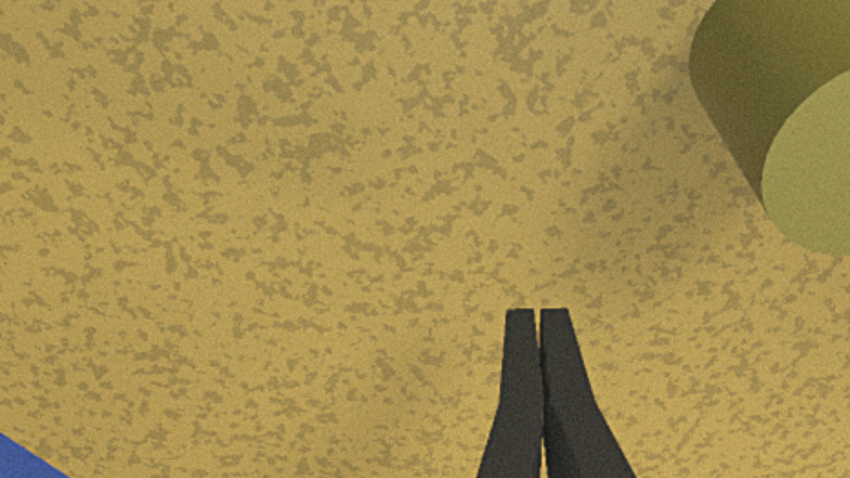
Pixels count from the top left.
<question>distance from fingertips to the cylinder?
A: 6.8 cm
B: 3.5 cm</question>
<answer>A</answer>
<question>How far forward is point (832, 436), measured from the fingertips along where the gripper points?
A: 1.0 cm
B: 4.3 cm
C: 2.0 cm</question>
<answer>B</answer>
<question>Relative to my fingertips, how far to the side is point (621, 207)?
A: left: 2.2 cm
B: right: 2.2 cm</question>
<answer>B</answer>
<question>Looking at the image, how far left or right of the fingertips is point (832, 436)?
A: right: 9.4 cm
B: left: 9.4 cm</question>
<answer>A</answer>
